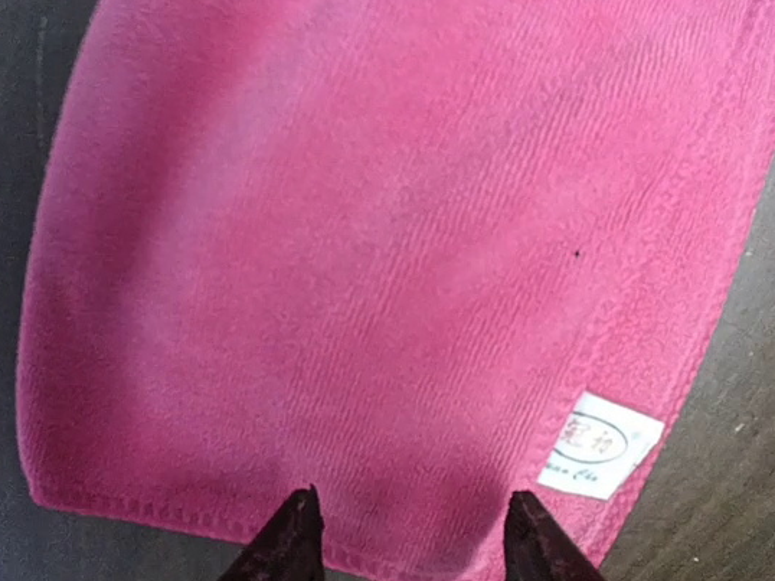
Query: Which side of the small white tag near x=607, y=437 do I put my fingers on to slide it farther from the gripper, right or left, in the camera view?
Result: left
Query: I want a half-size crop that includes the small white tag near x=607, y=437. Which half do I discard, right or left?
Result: left
